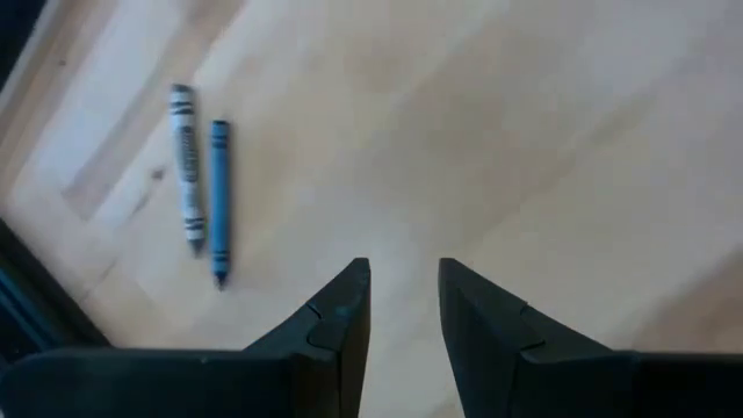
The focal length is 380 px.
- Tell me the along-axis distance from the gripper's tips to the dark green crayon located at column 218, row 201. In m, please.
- 0.090 metres
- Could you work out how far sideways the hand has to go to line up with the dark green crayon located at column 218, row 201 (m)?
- 0.092 metres to the left
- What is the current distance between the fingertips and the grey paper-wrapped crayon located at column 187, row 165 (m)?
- 0.146 metres
